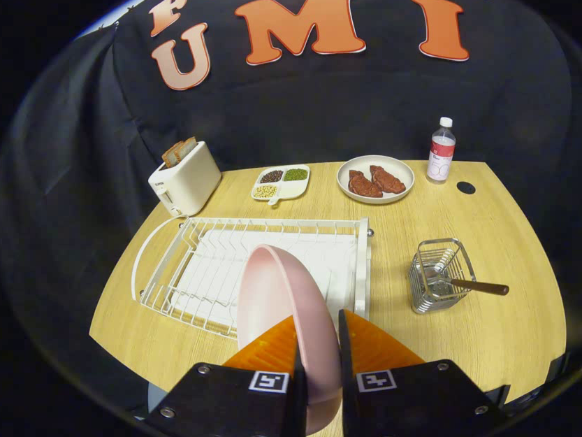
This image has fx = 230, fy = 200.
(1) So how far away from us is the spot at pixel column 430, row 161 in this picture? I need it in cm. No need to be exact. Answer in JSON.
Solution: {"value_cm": 47}
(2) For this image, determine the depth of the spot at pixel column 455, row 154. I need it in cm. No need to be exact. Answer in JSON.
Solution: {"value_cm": 57}
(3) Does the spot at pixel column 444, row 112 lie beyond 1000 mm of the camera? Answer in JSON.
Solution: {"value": false}
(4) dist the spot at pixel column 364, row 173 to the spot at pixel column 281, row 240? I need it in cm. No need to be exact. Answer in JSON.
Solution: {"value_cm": 31}
